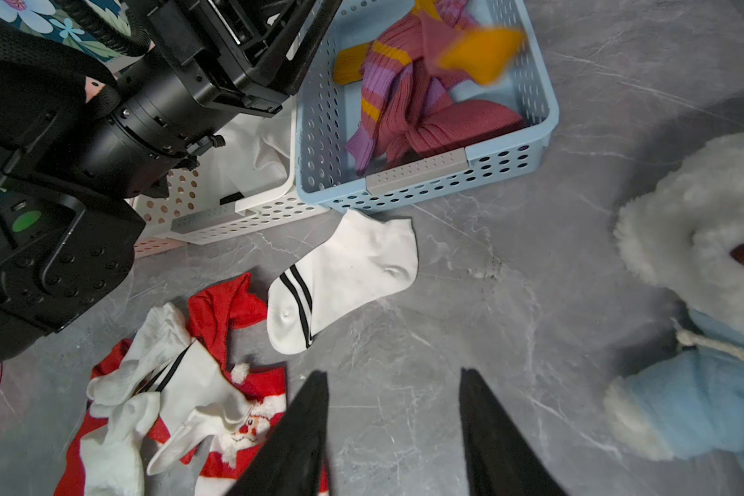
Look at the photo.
Scanning the photo from its left edge to its right, does the centre come after or before the pale blue perforated plastic basket at (500, 165)?
before

If the pale blue perforated plastic basket at (500, 165) were slid straight up to the top edge of the photo, would it still be in the right half?
yes

